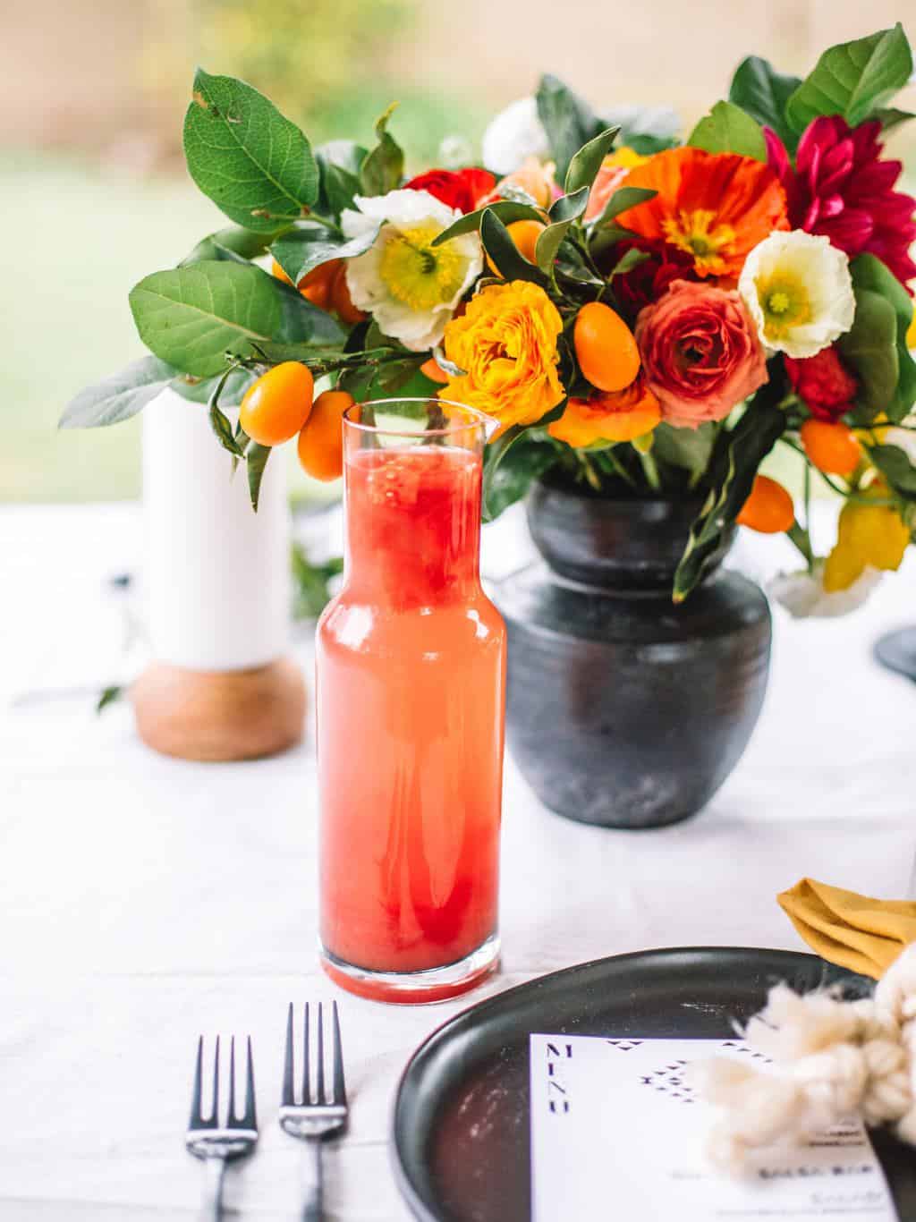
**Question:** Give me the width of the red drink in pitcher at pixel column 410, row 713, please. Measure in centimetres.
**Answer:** About 7.9 cm, judging by the image.

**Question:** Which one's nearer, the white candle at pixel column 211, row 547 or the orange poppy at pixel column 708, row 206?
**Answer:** The orange poppy sits closer.

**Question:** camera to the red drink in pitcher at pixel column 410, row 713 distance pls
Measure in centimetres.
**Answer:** Roughly 85.5 cm.

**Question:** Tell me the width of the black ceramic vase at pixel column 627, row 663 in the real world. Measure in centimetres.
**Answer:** 13.1 cm wide.

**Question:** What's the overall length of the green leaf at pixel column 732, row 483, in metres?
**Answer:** Estimated 0.113 m.

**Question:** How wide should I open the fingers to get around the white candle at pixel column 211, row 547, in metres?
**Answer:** My estimate is 0.080 m.

